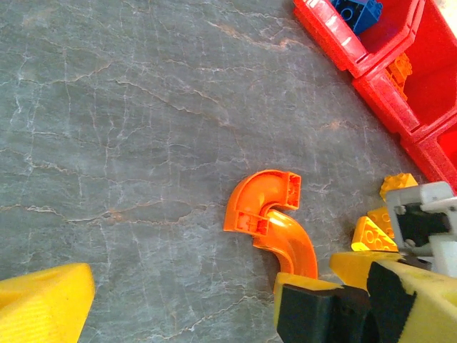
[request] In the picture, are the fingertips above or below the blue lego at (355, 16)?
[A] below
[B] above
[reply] [A]
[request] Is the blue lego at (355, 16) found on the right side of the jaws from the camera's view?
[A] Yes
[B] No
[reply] [A]
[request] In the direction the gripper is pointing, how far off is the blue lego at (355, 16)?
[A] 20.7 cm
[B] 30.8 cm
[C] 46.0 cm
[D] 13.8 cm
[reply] [B]
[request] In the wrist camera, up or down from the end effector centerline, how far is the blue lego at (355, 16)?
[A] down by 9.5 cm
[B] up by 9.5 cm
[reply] [B]
